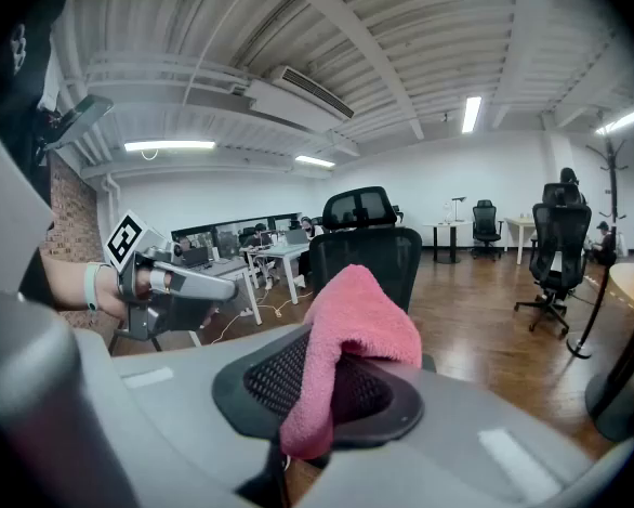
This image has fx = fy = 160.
Query: Compared with the spot at (282, 314), is the spot at (398, 202) farther from the camera?
Result: yes
Query: How far from the camera would you say the spot at (422, 308) is? Give it in meters.
Result: 1.6 m
Query: Which of the pink cloth located at (348, 331) and the spot at (206, 150) is at the front, depth-wise?
Result: the pink cloth located at (348, 331)
Query: Which is the closer of the two, the spot at (438, 166) or the spot at (344, 177)?
Result: the spot at (438, 166)
Query: depth of the spot at (202, 248)
Give it in meters.
Result: 2.0 m
Query: Give the 3D distance separating the spot at (206, 150) and the pink cloth located at (348, 331). Give it in meters.
Result: 3.7 m
Query: how far the spot at (438, 166) from the spot at (398, 202)
Give it in meters.
Result: 1.2 m
